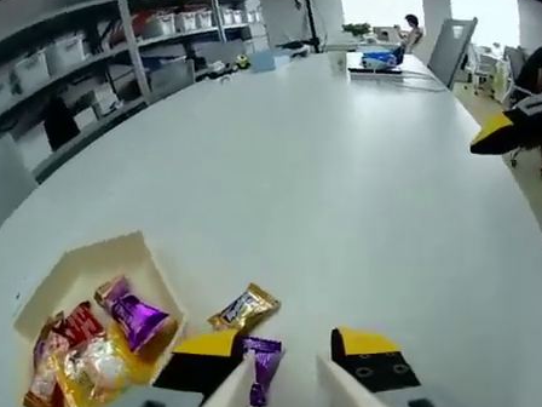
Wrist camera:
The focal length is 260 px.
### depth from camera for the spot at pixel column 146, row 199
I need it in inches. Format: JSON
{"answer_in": 12.9}

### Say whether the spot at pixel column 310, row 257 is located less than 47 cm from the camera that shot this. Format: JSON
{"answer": true}

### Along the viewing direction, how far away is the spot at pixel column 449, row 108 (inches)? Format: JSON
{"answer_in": 16.5}

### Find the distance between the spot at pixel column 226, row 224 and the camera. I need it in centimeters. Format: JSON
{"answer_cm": 25.0}

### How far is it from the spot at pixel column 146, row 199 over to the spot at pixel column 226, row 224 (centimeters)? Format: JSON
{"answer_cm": 15.4}

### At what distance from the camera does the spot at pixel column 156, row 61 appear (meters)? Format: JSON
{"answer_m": 2.516}

